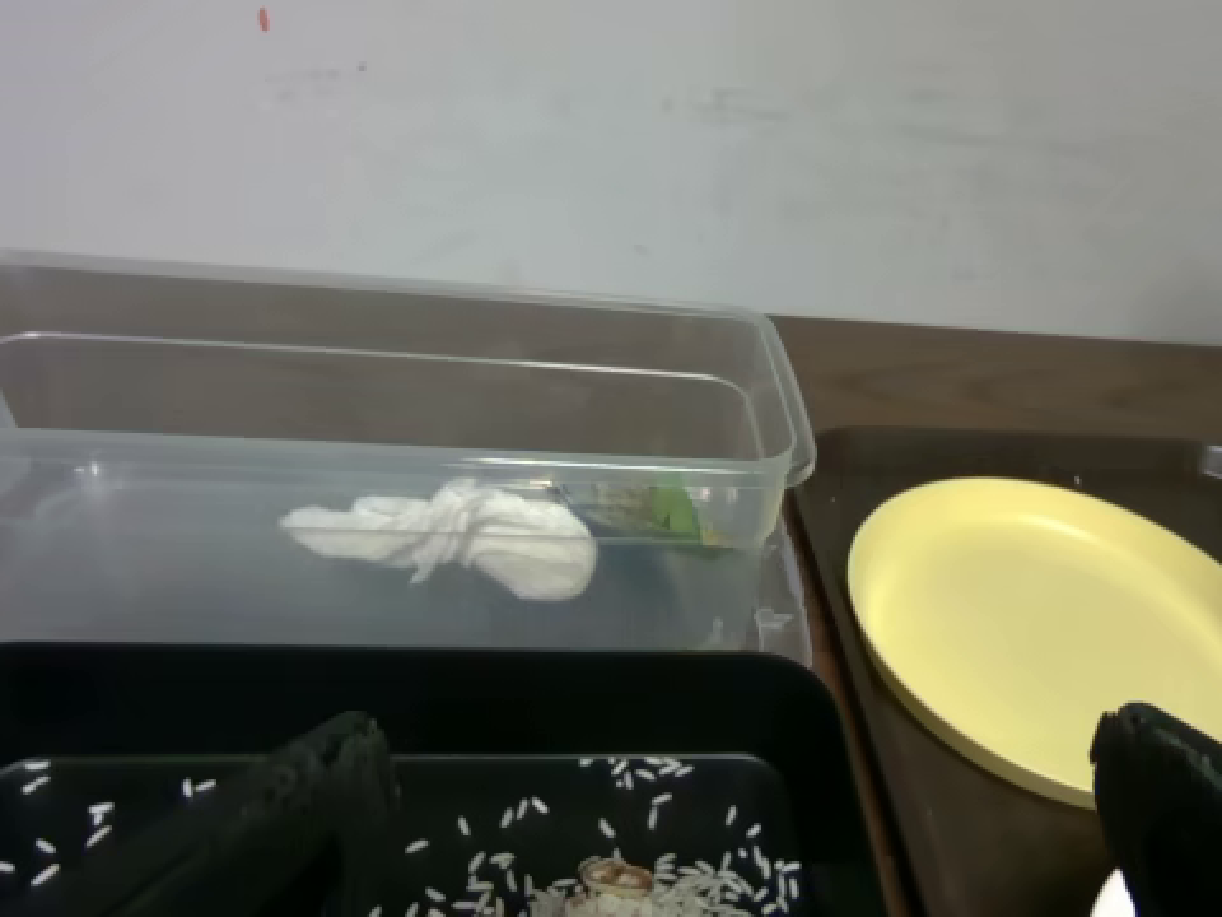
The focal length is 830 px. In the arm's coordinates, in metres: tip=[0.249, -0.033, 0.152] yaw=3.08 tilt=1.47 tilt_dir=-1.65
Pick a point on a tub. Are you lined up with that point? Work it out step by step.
Tub: pixel (72, 383)
Going straight down, the gripper lands: below the picture
Offset right in the picture ≈ -0.263 m
Offset up in the picture ≈ 0.241 m
Picture right, in the arm's axes = (cos(yaw), sin(yaw)) = (cos(3.08), sin(3.08)) = (-0.998, 0.062)
Picture up, in the arm's axes = (-sin(yaw), cos(yaw)) = (-0.062, -0.998)
Move = offset right × picture right + offset up × picture up = -0.263 × (-0.998, 0.062) + 0.241 × (-0.062, -0.998) = (0.248, -0.257) m
Target = tip + move = (0.249, -0.033) + (0.248, -0.257) = (0.497, -0.290) m
Length of the move = √(0.248² + (-0.257)²) = 0.357 m
Lined up (within 0.02 m)? 0.357 ≥ 0.02, so no
